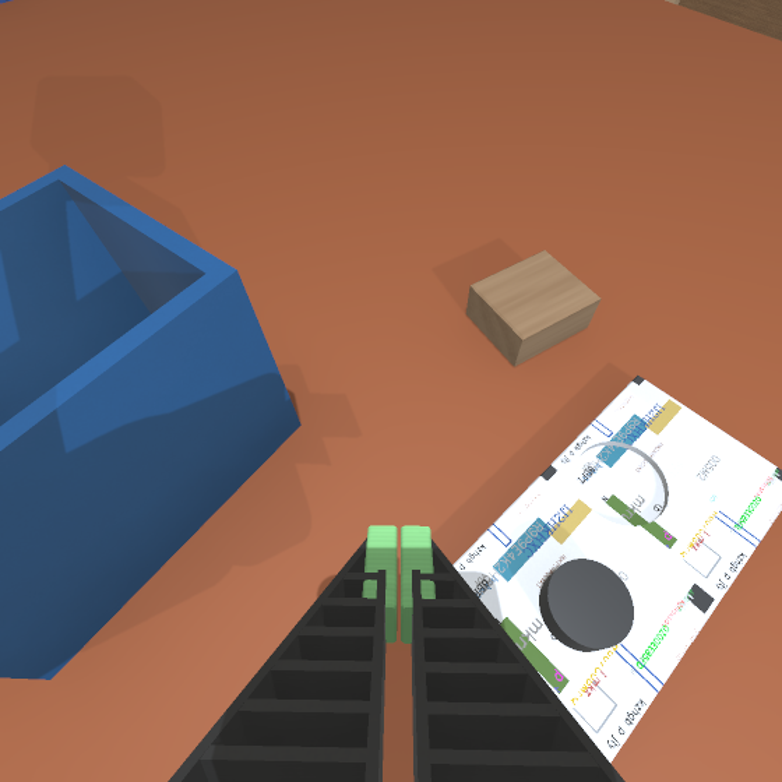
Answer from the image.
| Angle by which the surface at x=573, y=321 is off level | 89° |
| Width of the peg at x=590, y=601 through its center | 2.4cm |
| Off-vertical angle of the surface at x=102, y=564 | 0° |
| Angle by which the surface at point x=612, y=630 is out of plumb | 90° |
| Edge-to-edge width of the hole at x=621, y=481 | 3.2cm |
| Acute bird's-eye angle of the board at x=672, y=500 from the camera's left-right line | 43° |
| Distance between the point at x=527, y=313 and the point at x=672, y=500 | 8.8cm |
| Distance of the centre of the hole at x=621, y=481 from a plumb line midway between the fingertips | 8.5cm |
